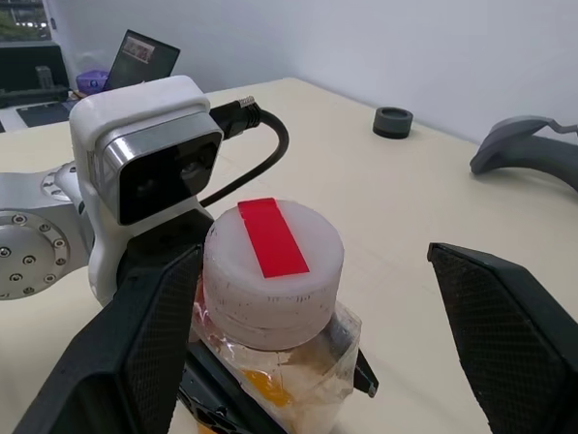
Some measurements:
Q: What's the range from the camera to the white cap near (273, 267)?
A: I'd estimate 103 mm.
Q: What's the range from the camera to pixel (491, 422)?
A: I'd estimate 77 mm.
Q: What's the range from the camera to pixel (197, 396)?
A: I'd estimate 123 mm.
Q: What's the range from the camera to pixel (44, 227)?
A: I'd estimate 185 mm.
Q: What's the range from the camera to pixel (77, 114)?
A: I'd estimate 115 mm.
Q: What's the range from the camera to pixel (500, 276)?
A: I'd estimate 76 mm.
